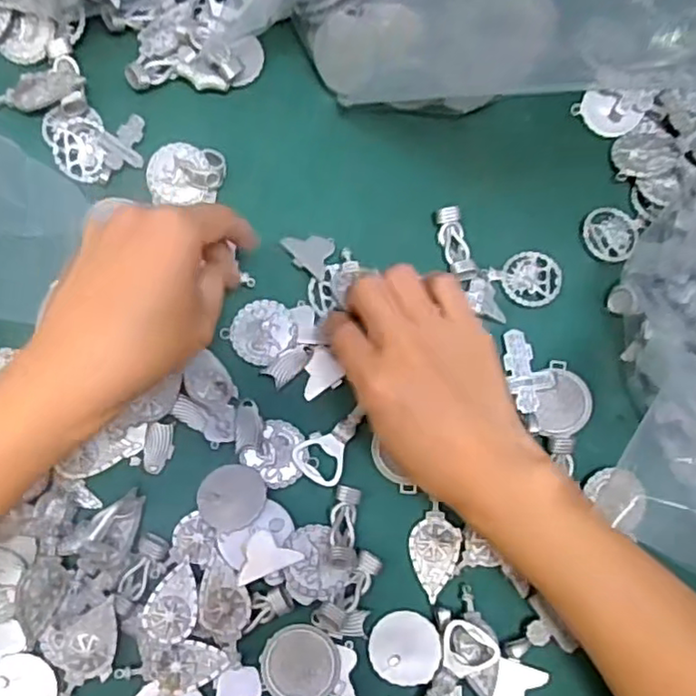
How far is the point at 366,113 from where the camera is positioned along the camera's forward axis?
0.42 m

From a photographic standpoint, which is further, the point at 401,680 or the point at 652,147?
the point at 652,147

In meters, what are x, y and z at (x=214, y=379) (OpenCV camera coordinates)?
(-0.075, 0.019, 0.357)

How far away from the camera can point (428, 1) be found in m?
0.40

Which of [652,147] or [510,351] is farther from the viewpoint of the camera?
[652,147]

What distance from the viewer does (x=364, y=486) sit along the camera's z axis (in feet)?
1.16

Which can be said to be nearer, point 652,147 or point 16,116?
point 16,116

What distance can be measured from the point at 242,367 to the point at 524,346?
0.16 metres

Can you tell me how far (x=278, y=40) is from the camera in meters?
0.43

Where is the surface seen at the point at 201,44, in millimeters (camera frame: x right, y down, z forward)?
(-86, -171, 399)

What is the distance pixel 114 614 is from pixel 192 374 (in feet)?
0.44

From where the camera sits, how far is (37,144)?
0.38m

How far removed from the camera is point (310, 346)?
1.220 feet

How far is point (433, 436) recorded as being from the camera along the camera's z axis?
0.29 metres

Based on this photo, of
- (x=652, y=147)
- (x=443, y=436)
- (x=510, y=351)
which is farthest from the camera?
(x=652, y=147)

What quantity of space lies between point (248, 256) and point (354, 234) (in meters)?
0.07

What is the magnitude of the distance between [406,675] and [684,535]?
0.586ft

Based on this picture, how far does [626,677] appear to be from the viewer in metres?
0.28

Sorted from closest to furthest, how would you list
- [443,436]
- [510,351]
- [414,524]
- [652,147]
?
[443,436]
[414,524]
[510,351]
[652,147]

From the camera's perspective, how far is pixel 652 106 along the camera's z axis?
1.428 feet

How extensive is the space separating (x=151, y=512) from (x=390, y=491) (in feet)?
0.43

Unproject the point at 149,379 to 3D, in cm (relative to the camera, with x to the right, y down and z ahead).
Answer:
(-8.2, 1.4, 26.1)

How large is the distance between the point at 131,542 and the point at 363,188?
0.25 meters
